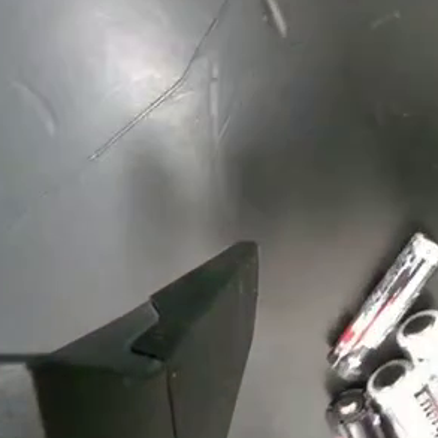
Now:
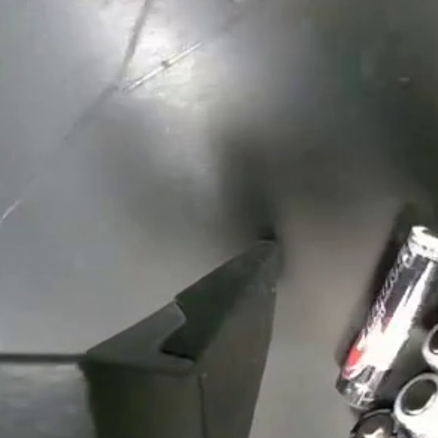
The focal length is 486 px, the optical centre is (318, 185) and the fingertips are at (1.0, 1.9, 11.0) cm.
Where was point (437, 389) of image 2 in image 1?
[405, 371]
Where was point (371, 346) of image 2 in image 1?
[363, 328]
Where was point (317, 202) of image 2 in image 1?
[315, 211]
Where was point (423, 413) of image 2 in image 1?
[391, 390]
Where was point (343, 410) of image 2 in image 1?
[322, 389]
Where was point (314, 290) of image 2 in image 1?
[309, 282]
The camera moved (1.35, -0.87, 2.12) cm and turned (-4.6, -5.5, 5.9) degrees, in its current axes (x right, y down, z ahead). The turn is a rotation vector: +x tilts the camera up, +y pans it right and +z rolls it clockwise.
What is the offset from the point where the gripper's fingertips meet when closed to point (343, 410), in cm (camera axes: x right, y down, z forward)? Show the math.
In image 1: (322, 389)
Lens distortion: small
With the camera's turn undone = (322, 389) rotated by (4.6, 5.5, -5.9) degrees = (387, 342)
Parallax in y = 342 − 410 = -68 px
Pixels from centre = 342 − 185 = 157 px
Depth = (focal length × move down − pixels from centre × move ahead) / parallax = (486 × (-0.87) − 157 × 2.12) / (-68) = (-422.82 − 332.84) / (-68) = -755.66 / (-68) = 11.1 cm
Right of the camera = (x − centre x) × depth / focal length = (343 − 318) × 11.1 / 486 = 0.6 cm
Down from the camera = (y − centre y) × depth / focal length = (410 − 185) × 11.1 / 486 = 5.1 cm
Offset = (right, down, depth) − fingertips = (0.6, 5.1, 11.1) − (1.0, 1.9, 11.0) = (-0.4, 3.2, 0.1) cm
Between the fingers? no
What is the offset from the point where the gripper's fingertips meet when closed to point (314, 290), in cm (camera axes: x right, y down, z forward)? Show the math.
In image 1: (309, 282)
Lens distortion: small
With the camera's turn undone = (309, 282) rotated by (4.6, 5.5, -5.9) degrees = (363, 240)
Parallax in y = 240 − 290 = -50 px
Pixels from centre = 240 − 185 = 55 px
Depth = (focal length × move down − pixels from centre × move ahead) / parallax = (486 × (-0.87) − 55 × 2.12) / (-50) = (-422.82 − 116.6) / (-50) = -539.42 / (-50) = 10.8 cm
Right of the camera = (x − centre x) × depth / focal length = (314 − 318) × 10.8 / 486 = -0.1 cm
Down from the camera = (y − centre y) × depth / focal length = (290 − 185) × 10.8 / 486 = 2.3 cm
Offset = (right, down, depth) − fingertips = (-0.1, 2.3, 10.8) − (1.0, 1.9, 11.0) = (-1.1, 0.4, -0.2) cm
Between the fingers? yes
